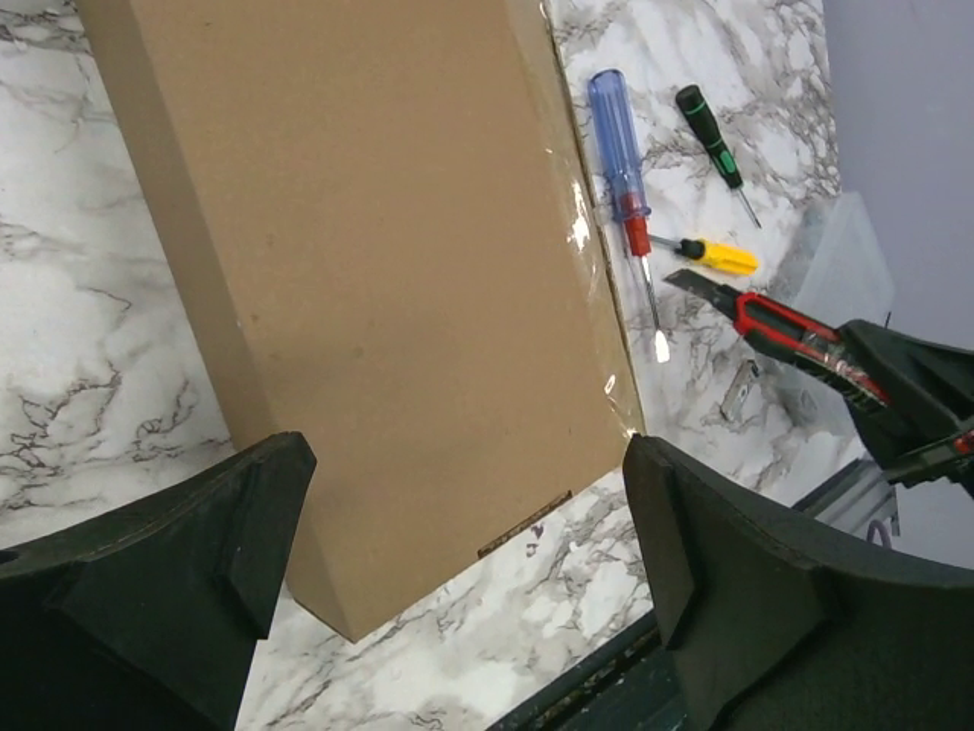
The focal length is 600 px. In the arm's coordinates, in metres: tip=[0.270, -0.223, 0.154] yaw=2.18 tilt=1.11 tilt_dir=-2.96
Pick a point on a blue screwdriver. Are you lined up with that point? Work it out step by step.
Blue screwdriver: pixel (606, 87)
Going straight down, the gripper lands at: (330, 440)
Gap right in the image ≈ 0.203 m
Gap up in the image ≈ 0.221 m
Image right, in the arm's axes = (cos(yaw), sin(yaw)) = (cos(2.18), sin(2.18)) = (-0.572, 0.820)
Image up, in the arm's axes = (-sin(yaw), cos(yaw)) = (-0.820, -0.572)
Move = gap right × image right + gap up × image up = 0.203 × (-0.572, 0.820) + 0.221 × (-0.820, -0.572) = (-0.297, 0.040) m
New position = tip + move = (0.270, -0.223) + (-0.297, 0.040) = (-0.027, -0.183) m
Length of the move = √((-0.297)² + 0.040²) = 0.300 m
Lined up (within 0.02 m)? 0.300 ≥ 0.02, so no
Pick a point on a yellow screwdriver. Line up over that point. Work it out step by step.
Yellow screwdriver: pixel (722, 258)
Going straight down, the gripper lands at: (330, 440)
Gap right in the image ≈ 0.337 m
Gap up in the image ≈ 0.131 m
Image right, in the arm's axes = (cos(yaw), sin(yaw)) = (cos(2.18), sin(2.18)) = (-0.572, 0.820)
Image up, in the arm's axes = (-sin(yaw), cos(yaw)) = (-0.820, -0.572)
Move = gap right × image right + gap up × image up = 0.337 × (-0.572, 0.820) + 0.131 × (-0.820, -0.572) = (-0.300, 0.201) m
New position = tip + move = (0.270, -0.223) + (-0.300, 0.201) = (-0.030, -0.022) m
Length of the move = √((-0.300)² + 0.201²) = 0.361 m
Lined up before moving (within 0.02 m)? 0.361 ≥ 0.02, so no
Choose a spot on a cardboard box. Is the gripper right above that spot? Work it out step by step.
Cardboard box: pixel (356, 183)
Going straight down, the gripper lands at: (330, 440)
Gap right in the image ≈ 0.008 m
Gap up in the image ≈ 0.093 m
Image right, in the arm's axes = (cos(yaw), sin(yaw)) = (cos(2.18), sin(2.18)) = (-0.572, 0.820)
Image up, in the arm's axes = (-sin(yaw), cos(yaw)) = (-0.820, -0.572)
Move = gap right × image right + gap up × image up = 0.008 × (-0.572, 0.820) + 0.093 × (-0.820, -0.572) = (-0.081, -0.047) m
New position = tip + move = (0.270, -0.223) + (-0.081, -0.047) = (0.189, -0.270) m
Length of the move = √((-0.081)² + (-0.047)²) = 0.094 m
Lined up (within 0.02 m)? 0.094 ≥ 0.02, so no
